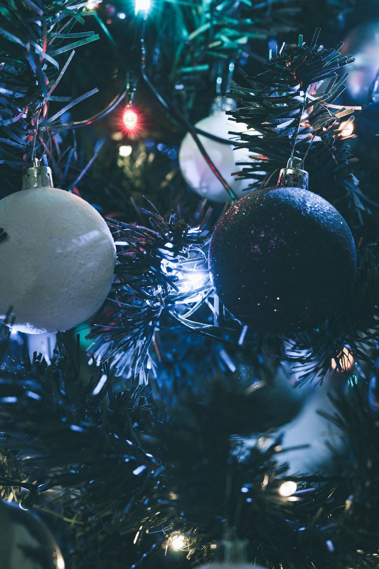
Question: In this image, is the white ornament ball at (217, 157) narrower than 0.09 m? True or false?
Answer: True.

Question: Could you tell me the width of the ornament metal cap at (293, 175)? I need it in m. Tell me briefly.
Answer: Maybe 0.013 m.

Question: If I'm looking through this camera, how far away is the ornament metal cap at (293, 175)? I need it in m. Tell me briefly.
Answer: About 0.315 m from the camera.

